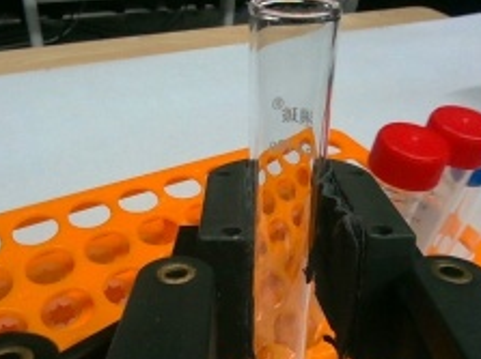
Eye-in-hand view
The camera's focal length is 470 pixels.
Operator: Distance from point x=89, y=293 to point x=219, y=93? I need it in millimetres. A rough figure will do.
Robot: 264 mm
Operator: depth of point x=29, y=54
I need it in millimetres. A rough figure will do.
Robot: 465 mm
Operator: Estimate depth: point x=288, y=132. I need it in millimetres. A rough figure will do.
Robot: 77 mm
Operator: Estimate the real-world distance between point x=288, y=132 and point x=29, y=54. I need it in millimetres. A rough figure will do.
Robot: 460 mm
Operator: Figure out the depth difference between point x=7, y=85 and the closer point x=61, y=229
I need it in millimetres. A rough figure will do.
Robot: 187 mm
